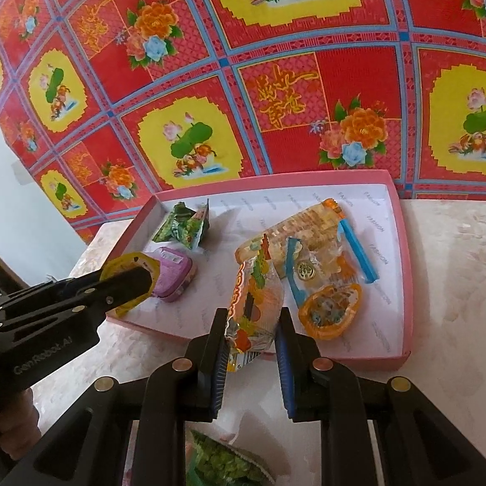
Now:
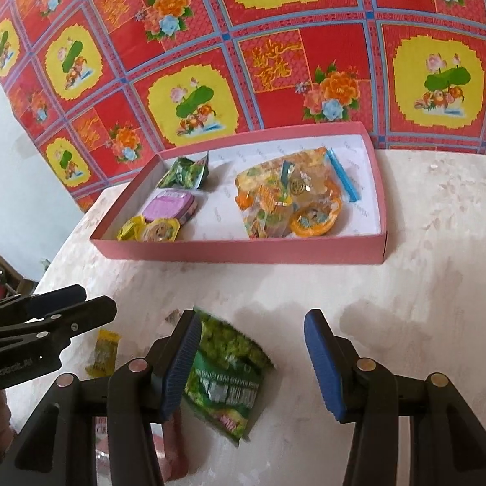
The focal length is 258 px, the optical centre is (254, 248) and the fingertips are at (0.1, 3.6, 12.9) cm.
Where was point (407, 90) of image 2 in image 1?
[442, 132]
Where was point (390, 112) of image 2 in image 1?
[421, 157]
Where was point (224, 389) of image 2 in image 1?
out of view
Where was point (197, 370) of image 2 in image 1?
out of view
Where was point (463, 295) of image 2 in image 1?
[480, 401]
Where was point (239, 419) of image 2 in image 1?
out of view
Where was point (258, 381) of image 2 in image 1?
out of view
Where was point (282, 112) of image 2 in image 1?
[294, 155]
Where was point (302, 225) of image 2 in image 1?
[314, 323]
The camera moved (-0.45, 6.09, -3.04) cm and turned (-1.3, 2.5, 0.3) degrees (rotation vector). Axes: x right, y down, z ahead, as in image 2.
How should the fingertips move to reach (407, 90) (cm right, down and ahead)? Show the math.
Match in image 1: (442, 132)
Lens distortion: too large to triangulate
Depth by eye ≈ 20.0 cm
Right of the camera ≈ 16.3 cm
Down from the camera ≈ -16.8 cm
From the fingertips = (right, down, depth) - fingertips = (16.3, -16.8, 20.0) - (0.1, 3.6, 12.9) = (16.2, -20.4, 7.1) cm
Would closing now pinch that exact spot? no
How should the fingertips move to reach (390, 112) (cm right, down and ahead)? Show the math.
Match in image 1: (421, 157)
Lens distortion: too large to triangulate
Depth by eye ≈ 22.8 cm
Right of the camera ≈ 15.1 cm
Down from the camera ≈ -15.1 cm
From the fingertips = (right, down, depth) - fingertips = (15.1, -15.1, 22.8) - (0.1, 3.6, 12.9) = (15.0, -18.7, 9.9) cm
Would closing now pinch that exact spot? no
